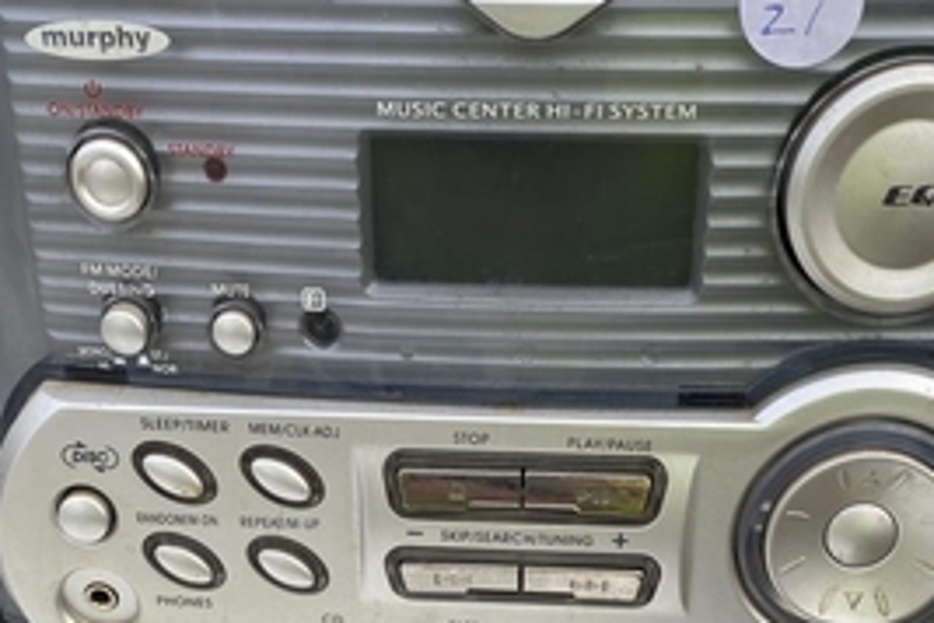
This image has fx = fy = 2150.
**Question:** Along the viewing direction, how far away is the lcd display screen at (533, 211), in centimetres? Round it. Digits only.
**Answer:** 54

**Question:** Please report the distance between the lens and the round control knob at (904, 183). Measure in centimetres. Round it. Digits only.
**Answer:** 52

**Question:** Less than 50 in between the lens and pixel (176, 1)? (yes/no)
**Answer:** yes

